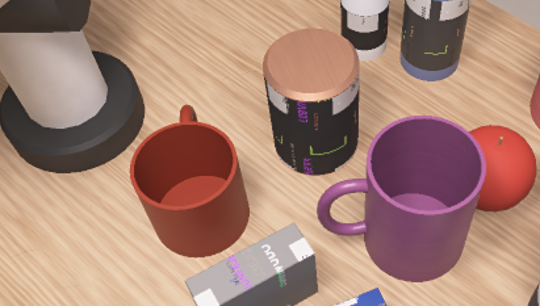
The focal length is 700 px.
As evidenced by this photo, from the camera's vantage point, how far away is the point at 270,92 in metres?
0.536

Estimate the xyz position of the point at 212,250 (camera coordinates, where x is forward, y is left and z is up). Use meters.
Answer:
(0.561, 0.045, -0.077)

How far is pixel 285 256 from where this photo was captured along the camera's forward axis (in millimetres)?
484

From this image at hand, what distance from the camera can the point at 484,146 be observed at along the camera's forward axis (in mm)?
526

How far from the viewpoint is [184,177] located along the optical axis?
1.984ft

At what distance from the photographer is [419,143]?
518mm

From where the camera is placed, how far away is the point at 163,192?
0.596m

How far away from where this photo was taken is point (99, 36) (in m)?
0.719

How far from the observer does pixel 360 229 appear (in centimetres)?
53.5

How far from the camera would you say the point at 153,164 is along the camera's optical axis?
0.564m
